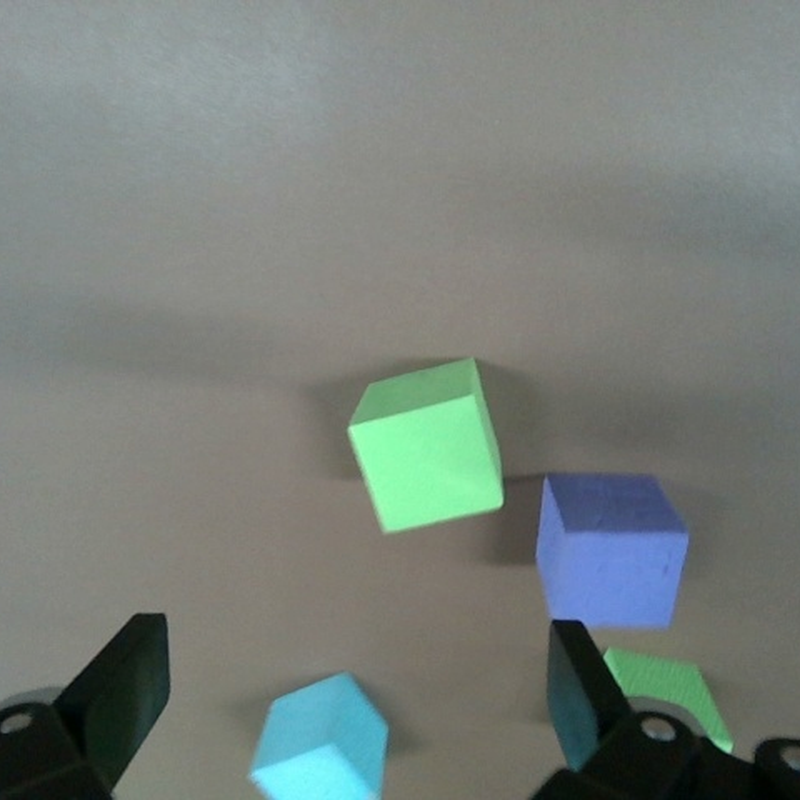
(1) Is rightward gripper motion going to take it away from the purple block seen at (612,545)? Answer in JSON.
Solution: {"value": false}
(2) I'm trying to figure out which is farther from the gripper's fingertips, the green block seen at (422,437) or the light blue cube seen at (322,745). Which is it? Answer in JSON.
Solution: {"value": "light blue cube"}
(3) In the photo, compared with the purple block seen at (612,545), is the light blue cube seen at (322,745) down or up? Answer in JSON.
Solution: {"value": "down"}
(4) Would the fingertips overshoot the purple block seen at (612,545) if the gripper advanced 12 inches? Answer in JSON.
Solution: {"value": true}
